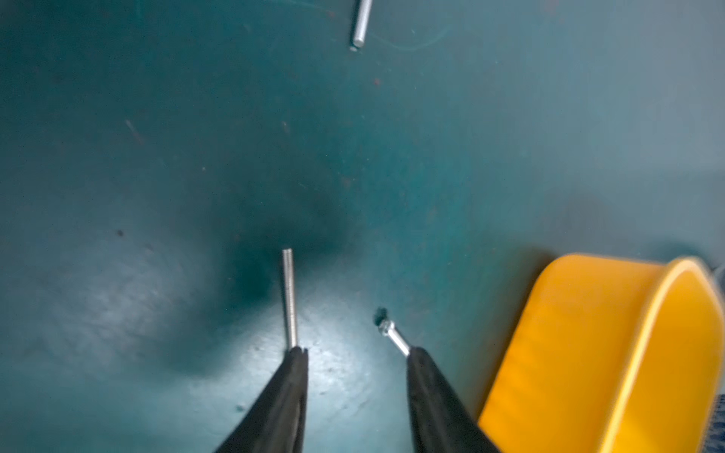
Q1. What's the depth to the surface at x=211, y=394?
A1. 0.106 metres

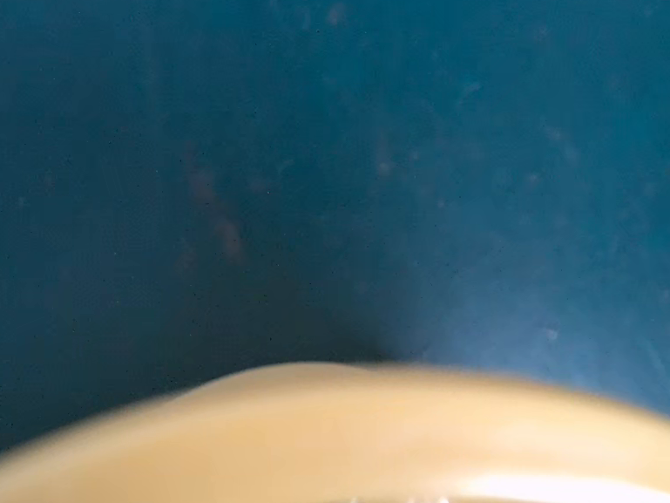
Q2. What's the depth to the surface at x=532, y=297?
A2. 0.093 metres

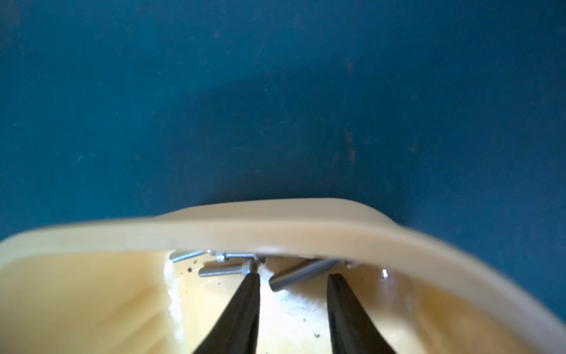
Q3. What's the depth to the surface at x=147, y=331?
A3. 0.111 metres

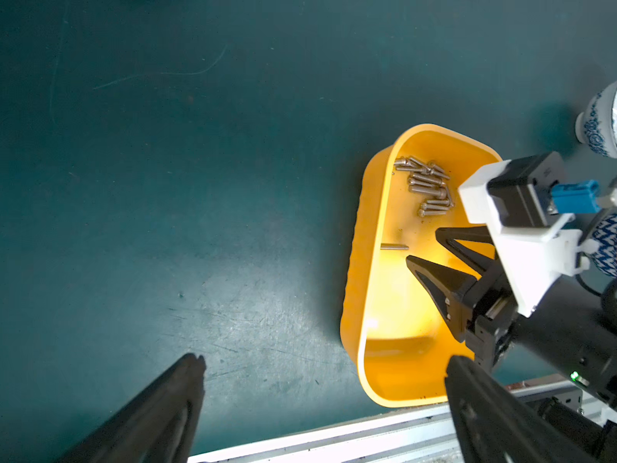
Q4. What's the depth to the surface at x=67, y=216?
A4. 0.205 metres

